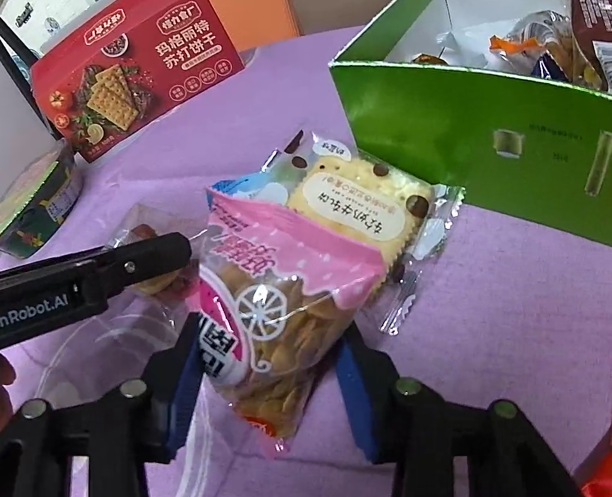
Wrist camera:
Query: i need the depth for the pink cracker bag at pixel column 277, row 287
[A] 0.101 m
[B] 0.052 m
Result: A
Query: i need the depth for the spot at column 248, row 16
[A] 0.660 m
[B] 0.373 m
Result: A
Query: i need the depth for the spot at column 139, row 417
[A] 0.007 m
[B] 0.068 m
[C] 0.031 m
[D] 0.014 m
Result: B
